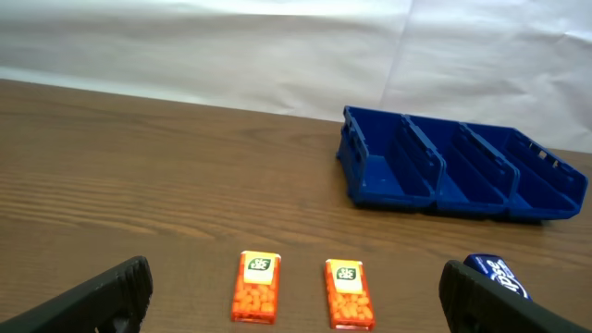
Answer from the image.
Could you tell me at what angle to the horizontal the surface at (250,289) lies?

About 7 degrees.

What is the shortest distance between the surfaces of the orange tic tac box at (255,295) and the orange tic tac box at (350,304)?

About 42 millimetres.

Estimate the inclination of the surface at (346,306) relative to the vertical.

About 84 degrees.

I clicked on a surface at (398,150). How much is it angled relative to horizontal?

About 87 degrees.

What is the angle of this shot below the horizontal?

About 33 degrees.

